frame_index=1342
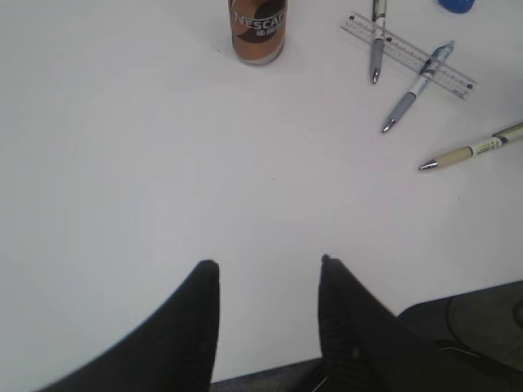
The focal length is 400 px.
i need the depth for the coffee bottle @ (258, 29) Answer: ~39 centimetres
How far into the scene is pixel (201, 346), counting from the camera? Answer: ~9 centimetres
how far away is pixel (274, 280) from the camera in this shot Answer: ~36 centimetres
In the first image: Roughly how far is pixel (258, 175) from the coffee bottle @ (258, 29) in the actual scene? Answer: ~14 centimetres
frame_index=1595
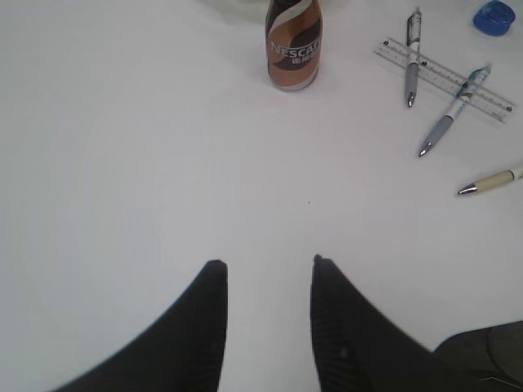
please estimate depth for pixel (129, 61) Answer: ~49 centimetres
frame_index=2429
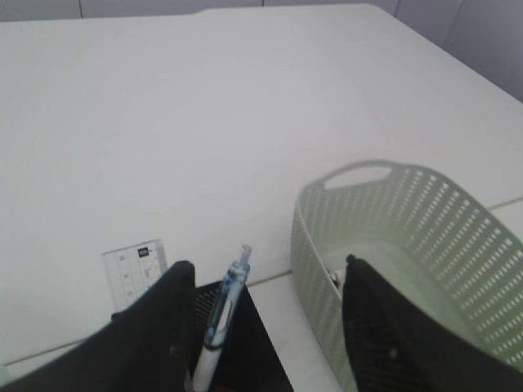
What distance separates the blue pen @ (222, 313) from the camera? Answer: ~22 centimetres
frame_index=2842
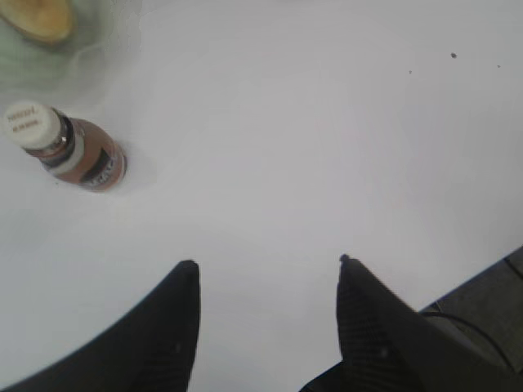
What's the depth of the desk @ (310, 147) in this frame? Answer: ~45 centimetres
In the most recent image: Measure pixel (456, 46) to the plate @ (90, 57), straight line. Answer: ~42 centimetres
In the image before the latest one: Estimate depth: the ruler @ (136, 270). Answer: ~20 centimetres
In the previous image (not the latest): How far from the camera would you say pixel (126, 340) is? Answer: ~8 centimetres
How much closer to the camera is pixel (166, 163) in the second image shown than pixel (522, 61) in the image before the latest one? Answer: 33 centimetres
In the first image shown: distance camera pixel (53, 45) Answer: ~46 centimetres
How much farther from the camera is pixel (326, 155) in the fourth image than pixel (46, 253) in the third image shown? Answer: 11 centimetres
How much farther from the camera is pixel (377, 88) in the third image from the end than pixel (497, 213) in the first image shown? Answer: 7 centimetres
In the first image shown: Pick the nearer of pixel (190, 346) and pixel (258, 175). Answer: pixel (190, 346)
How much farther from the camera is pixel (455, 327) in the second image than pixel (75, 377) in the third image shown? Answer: 28 centimetres
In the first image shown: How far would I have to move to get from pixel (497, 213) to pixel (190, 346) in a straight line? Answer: ~39 centimetres
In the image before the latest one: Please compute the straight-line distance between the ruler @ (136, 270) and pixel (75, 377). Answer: ~14 centimetres
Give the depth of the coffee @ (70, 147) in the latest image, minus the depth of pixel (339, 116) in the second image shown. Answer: -14 centimetres
